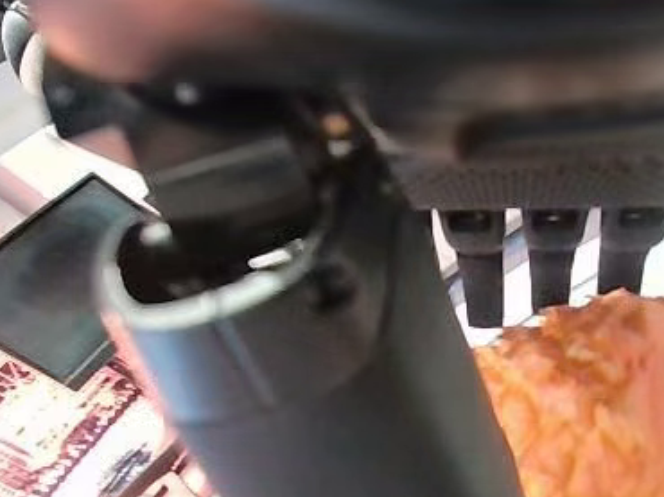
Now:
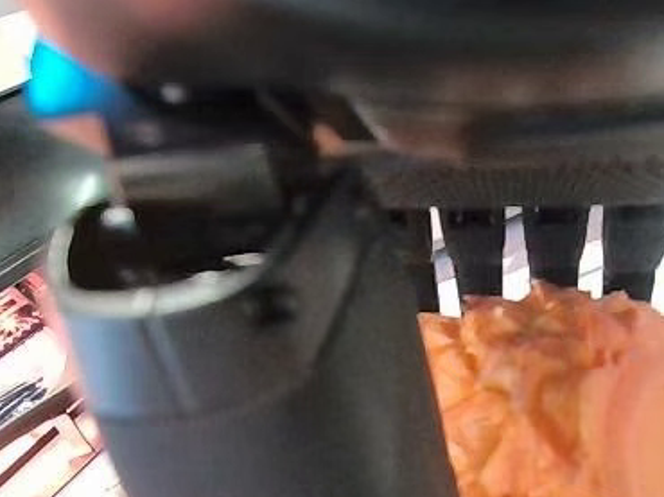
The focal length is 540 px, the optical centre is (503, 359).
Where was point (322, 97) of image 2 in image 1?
on the gripper
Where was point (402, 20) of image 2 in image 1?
on the gripper
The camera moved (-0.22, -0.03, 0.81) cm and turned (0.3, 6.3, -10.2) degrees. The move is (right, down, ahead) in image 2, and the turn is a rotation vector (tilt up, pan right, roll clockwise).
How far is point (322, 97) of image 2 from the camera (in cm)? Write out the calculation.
Same point in image 1: it moves with the camera, so can't triangulate
Estimated depth ≈ 5.0 cm
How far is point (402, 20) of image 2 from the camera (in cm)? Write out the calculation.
Same point in image 1: it moves with the camera, so can't triangulate
Estimated depth ≈ 4.4 cm
